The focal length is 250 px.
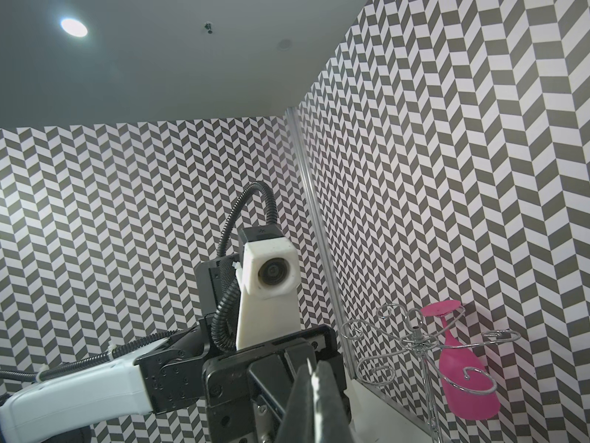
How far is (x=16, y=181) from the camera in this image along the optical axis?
632 mm

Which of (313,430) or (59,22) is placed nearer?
(313,430)

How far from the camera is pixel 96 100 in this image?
0.61m

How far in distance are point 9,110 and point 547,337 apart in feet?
3.66

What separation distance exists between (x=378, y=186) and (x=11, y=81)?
795mm

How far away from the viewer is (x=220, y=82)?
25.60 inches

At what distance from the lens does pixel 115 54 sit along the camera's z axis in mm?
508

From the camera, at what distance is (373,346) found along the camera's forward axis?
0.75 metres

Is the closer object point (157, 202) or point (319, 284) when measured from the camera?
point (157, 202)

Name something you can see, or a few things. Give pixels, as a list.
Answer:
- pink glass (460, 380)

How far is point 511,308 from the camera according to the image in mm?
389

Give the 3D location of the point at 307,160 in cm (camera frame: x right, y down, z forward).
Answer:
(4.9, -20.5, 90.2)

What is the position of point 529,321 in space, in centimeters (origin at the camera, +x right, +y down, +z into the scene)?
(36.4, 14.5, 36.8)

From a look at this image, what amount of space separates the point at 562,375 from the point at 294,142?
2.706ft

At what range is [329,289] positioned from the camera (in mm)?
891

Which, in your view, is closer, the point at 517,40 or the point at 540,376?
the point at 517,40

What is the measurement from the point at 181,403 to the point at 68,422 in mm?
155

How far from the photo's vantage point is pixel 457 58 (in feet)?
1.29
